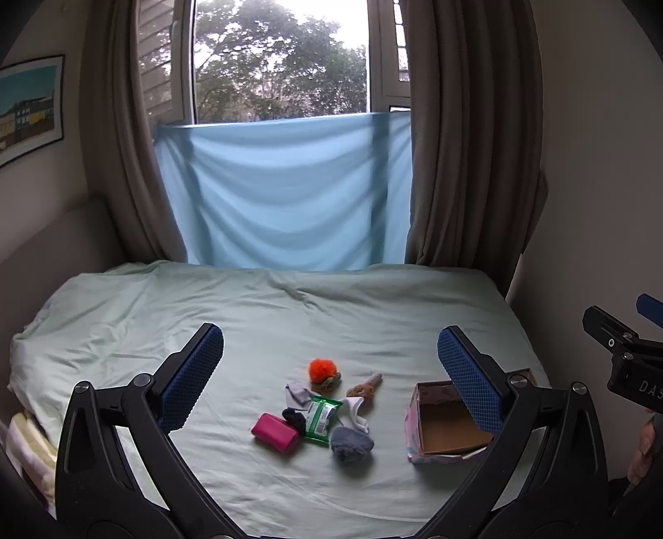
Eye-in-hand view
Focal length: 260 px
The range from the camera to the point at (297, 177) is 37.8 inches.
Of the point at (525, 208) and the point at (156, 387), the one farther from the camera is the point at (525, 208).
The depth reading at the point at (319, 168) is 37.2 inches.
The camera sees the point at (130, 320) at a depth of 26.2 inches.
